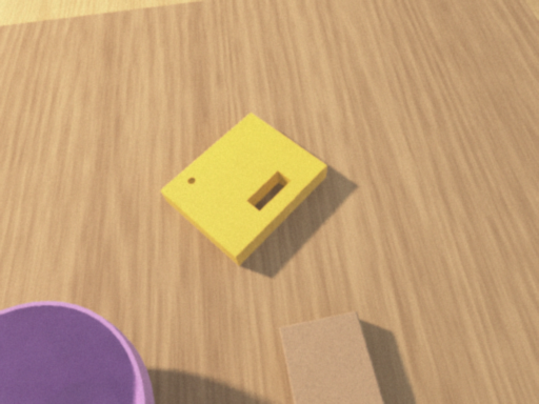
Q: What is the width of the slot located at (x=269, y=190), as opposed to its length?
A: 1.2 centimeters
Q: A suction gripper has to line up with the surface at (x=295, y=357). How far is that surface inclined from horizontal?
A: 0°
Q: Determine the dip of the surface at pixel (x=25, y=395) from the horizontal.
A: 43°
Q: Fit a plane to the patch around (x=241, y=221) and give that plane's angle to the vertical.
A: 90°
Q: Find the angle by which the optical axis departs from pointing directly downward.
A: 28°
